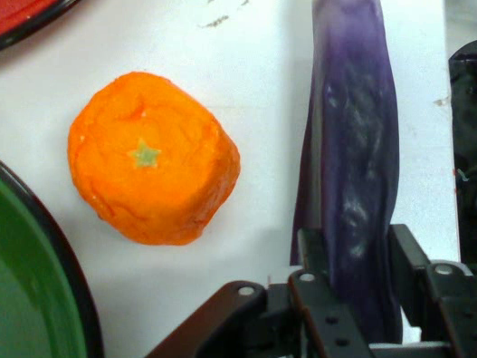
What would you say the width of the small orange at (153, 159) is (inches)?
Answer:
roughly 2 in
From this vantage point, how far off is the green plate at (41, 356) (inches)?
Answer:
roughly 8 in
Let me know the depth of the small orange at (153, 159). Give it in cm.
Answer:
roughly 18 cm
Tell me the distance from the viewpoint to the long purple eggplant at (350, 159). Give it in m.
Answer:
roughly 0.18 m
